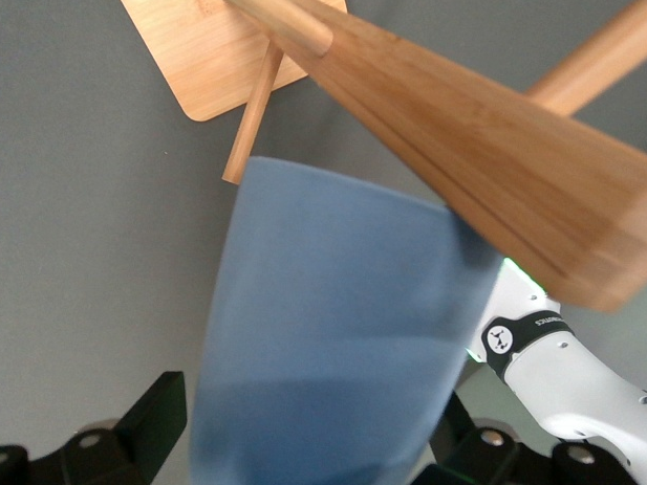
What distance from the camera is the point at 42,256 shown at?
382 mm

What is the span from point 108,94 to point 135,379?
0.366 meters

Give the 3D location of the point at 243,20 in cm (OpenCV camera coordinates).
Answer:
(-6.2, -17.2, 31.2)

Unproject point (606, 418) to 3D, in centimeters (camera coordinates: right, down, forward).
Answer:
(30.3, 18.9, 43.0)

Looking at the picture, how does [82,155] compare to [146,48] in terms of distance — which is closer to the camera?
[146,48]

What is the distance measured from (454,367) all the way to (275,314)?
4.7cm

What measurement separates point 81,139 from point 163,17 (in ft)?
0.400

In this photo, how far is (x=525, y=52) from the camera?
0.425 meters

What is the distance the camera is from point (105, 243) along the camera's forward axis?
0.395m

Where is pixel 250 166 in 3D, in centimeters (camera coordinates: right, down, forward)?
(-1.9, -2.0, 10.6)

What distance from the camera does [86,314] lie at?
1.435 feet

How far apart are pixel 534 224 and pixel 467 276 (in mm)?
24

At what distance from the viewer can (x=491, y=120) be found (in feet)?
0.268

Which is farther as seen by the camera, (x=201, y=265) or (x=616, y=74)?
(x=201, y=265)

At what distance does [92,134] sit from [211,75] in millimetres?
110

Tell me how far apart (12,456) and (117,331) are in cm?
40.5

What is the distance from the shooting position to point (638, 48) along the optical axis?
0.239 ft

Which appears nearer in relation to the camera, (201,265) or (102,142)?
(102,142)

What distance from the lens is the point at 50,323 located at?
42.9cm

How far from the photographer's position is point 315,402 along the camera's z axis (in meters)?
0.100

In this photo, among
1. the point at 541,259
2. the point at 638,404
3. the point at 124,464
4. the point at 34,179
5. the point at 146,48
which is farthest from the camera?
the point at 638,404

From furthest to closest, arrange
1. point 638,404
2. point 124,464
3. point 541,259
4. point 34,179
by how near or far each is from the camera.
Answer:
point 638,404 > point 34,179 > point 124,464 > point 541,259

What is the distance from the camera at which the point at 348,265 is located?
0.091 meters
